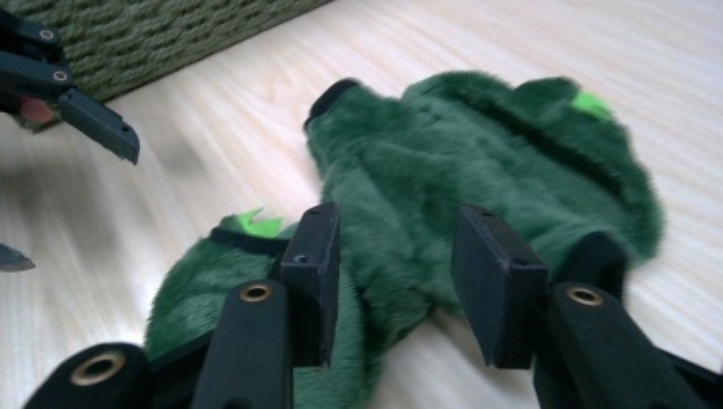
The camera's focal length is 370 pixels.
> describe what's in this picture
A black gripper is positioned over a crumpled, fuzzy fabric item on a light wood-look surface, with part of another gripper and a woven object at the left.
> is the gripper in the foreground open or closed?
It's open, with a gap between the two jaws.
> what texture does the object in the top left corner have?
a woven, braided texture
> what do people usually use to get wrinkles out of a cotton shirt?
an iron or a steamer
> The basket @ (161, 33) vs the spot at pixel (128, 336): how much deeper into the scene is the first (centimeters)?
About 9.7 centimeters.
